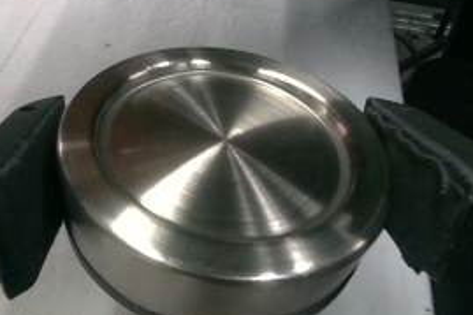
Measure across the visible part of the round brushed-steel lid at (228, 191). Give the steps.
Actual size ≈ 6.5 cm
Opposite edges: (67, 191), (384, 191)
Apparent size = 384 - 67 = 317 px
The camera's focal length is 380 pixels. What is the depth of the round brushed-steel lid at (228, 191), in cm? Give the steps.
Depth = focal length × actual size / apparent size = 380 × 6.5 / 317 = 7.8 cm
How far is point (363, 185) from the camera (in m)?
0.08
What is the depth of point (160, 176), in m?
0.08
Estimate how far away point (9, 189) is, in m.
0.07
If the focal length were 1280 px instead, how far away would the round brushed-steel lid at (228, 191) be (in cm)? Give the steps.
Depth = focal length × actual size / apparent size = 1280 × 6.5 / 317 = 26.2 cm
